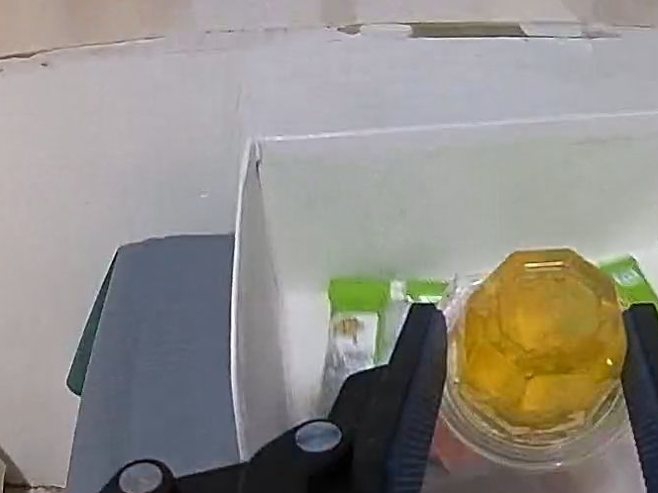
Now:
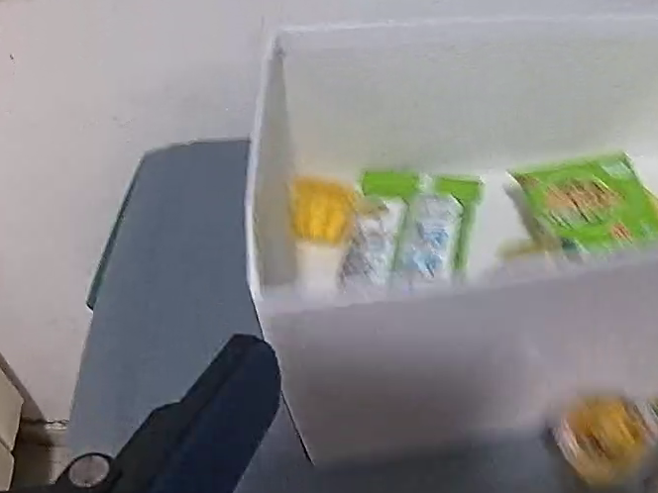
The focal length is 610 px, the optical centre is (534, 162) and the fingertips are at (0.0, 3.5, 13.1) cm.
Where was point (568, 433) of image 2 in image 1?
out of view
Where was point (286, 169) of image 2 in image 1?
[268, 281]
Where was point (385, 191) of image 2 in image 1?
[364, 306]
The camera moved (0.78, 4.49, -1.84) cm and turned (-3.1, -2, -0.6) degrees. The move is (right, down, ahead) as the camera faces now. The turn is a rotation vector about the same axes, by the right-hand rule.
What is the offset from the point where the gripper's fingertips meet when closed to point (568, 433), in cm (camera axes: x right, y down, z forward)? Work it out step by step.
Same point in image 1: out of view, so can't triangulate
Estimated depth ≈ 24.4 cm
Right of the camera ≈ 1.5 cm
Down from the camera ≈ 11.6 cm
Offset = (right, down, depth) - fingertips = (1.5, 11.6, 24.4) - (0.0, 3.5, 13.1) = (1.5, 8.1, 11.3) cm
Is that point where the fingertips would close? no
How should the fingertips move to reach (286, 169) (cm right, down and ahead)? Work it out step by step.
Same point in image 1: (268, 281)
Lens distortion: too large to triangulate
Estimated depth ≈ 33.1 cm
Right of the camera ≈ -14.2 cm
Down from the camera ≈ 0.4 cm
Offset = (right, down, depth) - fingertips = (-14.2, 0.4, 33.1) - (0.0, 3.5, 13.1) = (-14.2, -3.1, 20.0) cm
Is that point where the fingertips would close? no
